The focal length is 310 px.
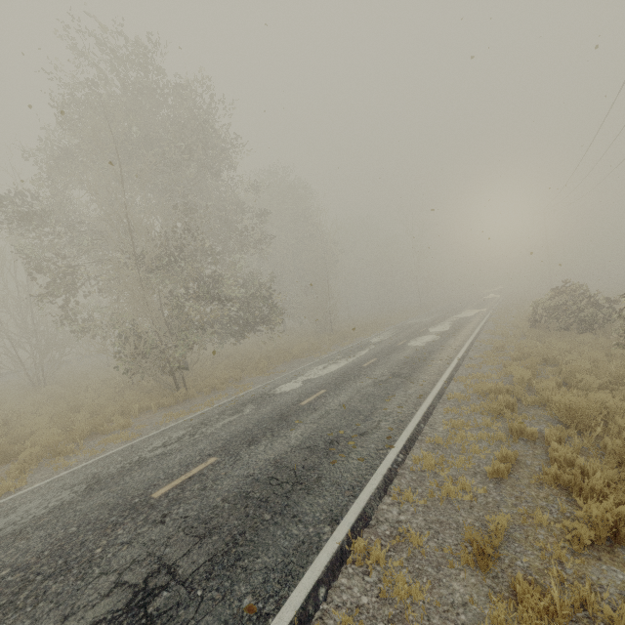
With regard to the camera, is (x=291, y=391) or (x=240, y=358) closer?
(x=291, y=391)

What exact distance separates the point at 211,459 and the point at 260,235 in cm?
1578

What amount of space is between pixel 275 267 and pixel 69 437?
24967 mm

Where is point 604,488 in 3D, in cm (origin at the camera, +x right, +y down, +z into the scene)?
(419, 253, 449)

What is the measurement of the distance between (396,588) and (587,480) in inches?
135

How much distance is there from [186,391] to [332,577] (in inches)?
451

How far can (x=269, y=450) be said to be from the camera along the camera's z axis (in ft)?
23.8

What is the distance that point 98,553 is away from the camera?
184 inches

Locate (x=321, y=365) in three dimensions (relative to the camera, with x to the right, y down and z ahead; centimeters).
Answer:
(47, 269, 1580)

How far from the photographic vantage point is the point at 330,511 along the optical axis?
5.09 metres

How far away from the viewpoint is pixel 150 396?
1370cm

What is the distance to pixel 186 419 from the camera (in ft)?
34.7

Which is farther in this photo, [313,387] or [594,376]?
[313,387]

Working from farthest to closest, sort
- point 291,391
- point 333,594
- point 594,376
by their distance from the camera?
1. point 291,391
2. point 594,376
3. point 333,594

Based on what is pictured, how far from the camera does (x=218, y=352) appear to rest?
23.0 meters

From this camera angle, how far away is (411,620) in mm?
3436

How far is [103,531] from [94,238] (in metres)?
14.8

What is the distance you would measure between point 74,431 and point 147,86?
15.0 metres

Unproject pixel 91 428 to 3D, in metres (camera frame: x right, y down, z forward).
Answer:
(-7.88, 4.12, 11.13)

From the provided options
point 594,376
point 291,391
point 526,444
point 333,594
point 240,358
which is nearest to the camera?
point 333,594

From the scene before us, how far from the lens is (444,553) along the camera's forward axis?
423 centimetres

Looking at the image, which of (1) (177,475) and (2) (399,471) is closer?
(2) (399,471)

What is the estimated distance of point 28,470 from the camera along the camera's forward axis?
8.55m
